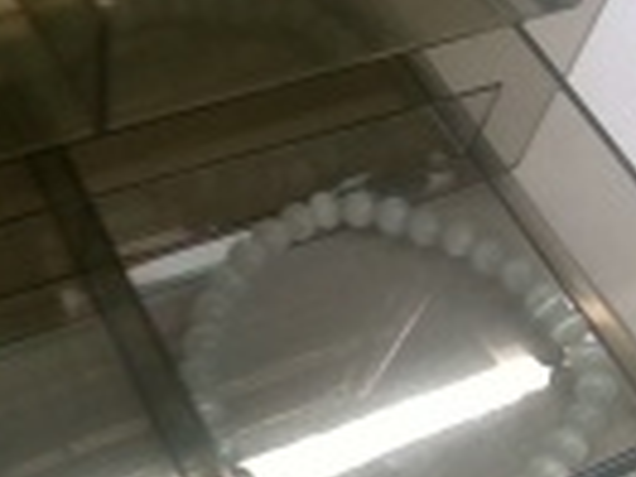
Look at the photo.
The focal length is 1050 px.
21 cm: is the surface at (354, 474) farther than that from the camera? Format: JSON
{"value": false}
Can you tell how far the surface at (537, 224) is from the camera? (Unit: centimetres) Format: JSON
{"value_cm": 17.6}
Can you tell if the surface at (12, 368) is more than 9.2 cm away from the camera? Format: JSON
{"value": true}
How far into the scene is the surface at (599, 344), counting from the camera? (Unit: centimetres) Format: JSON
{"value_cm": 16.6}
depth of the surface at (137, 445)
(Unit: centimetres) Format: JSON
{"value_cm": 14.4}
